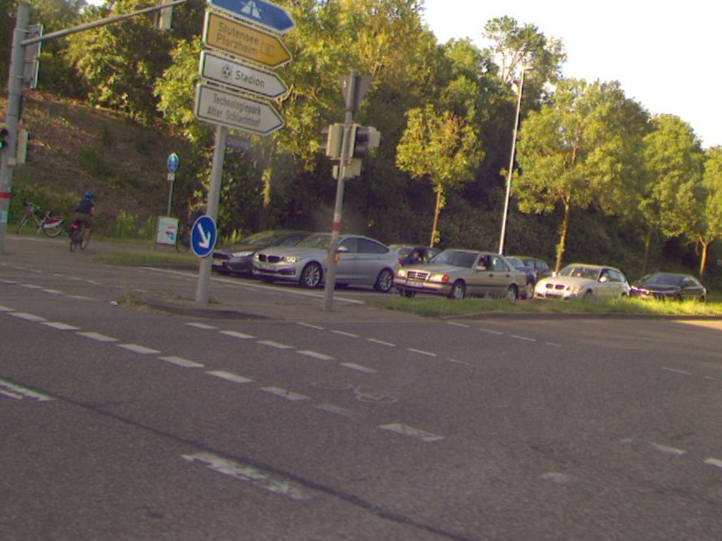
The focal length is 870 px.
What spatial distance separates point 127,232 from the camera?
34507mm

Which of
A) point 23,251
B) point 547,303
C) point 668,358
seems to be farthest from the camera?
point 23,251

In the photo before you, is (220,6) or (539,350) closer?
(220,6)

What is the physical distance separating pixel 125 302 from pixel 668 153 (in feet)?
156

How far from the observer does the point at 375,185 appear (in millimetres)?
47703

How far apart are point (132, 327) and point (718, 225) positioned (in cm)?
5791

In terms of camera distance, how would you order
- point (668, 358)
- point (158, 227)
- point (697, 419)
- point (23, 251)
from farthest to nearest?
point (158, 227) > point (23, 251) > point (668, 358) > point (697, 419)

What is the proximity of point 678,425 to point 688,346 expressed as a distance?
9.86m

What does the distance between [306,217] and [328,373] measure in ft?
123

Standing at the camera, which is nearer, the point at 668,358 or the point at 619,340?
the point at 668,358

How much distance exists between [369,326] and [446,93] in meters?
49.5

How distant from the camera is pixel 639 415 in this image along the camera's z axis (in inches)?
351

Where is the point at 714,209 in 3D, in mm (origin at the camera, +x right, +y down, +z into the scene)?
(25807, -4190, 60884)

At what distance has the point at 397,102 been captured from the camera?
176 feet

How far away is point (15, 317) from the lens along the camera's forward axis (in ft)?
34.1

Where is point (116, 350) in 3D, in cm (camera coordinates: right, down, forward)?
(-240, 76, 889)

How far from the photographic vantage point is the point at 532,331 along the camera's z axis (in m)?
16.6

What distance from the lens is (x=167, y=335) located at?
1034 cm

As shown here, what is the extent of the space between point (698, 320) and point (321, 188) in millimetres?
23172

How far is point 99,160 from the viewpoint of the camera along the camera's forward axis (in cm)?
3948

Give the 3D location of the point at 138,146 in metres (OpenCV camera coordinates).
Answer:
(-10.76, -5.85, 43.30)

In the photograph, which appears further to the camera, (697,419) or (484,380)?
(484,380)

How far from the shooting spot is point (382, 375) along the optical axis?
30.9 ft
